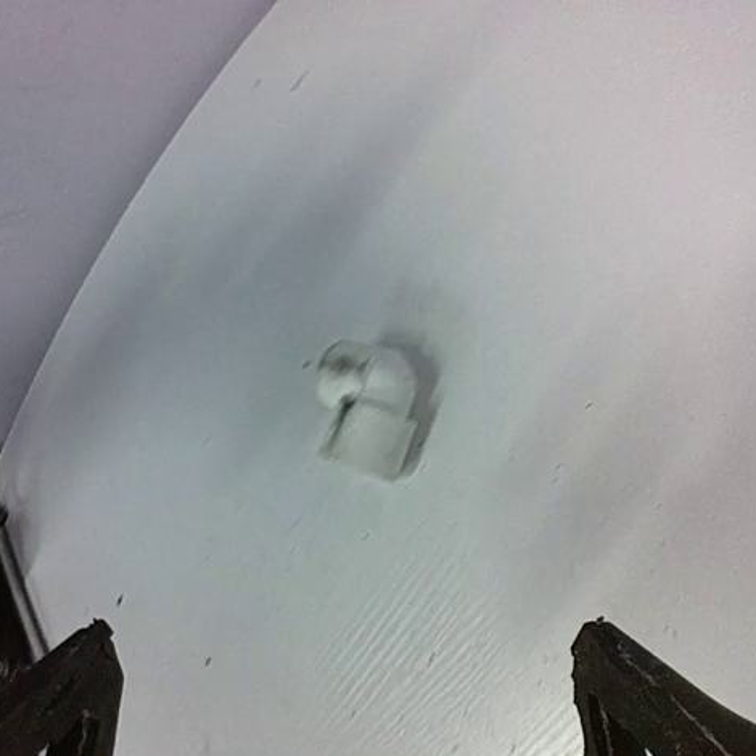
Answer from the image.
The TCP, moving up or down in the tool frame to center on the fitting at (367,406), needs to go 2.4 centimeters down.
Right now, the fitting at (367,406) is 14.8 centimeters from the gripper tips.
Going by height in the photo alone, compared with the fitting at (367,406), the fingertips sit lower.
